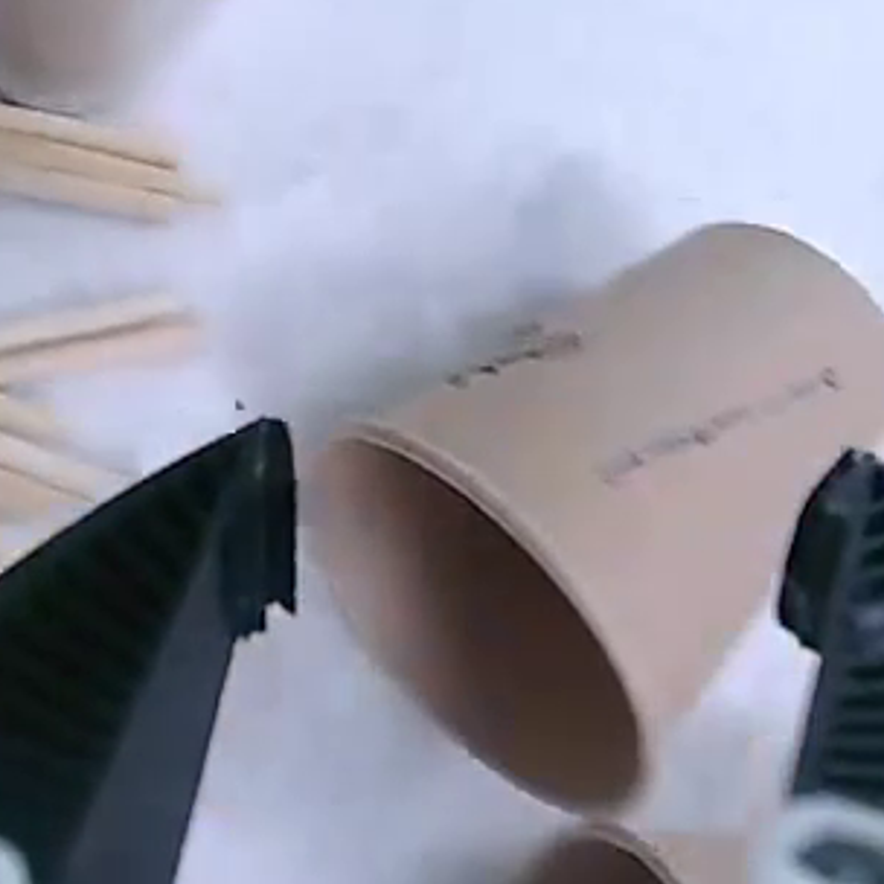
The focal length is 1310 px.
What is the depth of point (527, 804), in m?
0.240
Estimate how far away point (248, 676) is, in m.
0.231
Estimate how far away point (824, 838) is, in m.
0.078
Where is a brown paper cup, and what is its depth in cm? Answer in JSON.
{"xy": [551, 539], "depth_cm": 16.9}
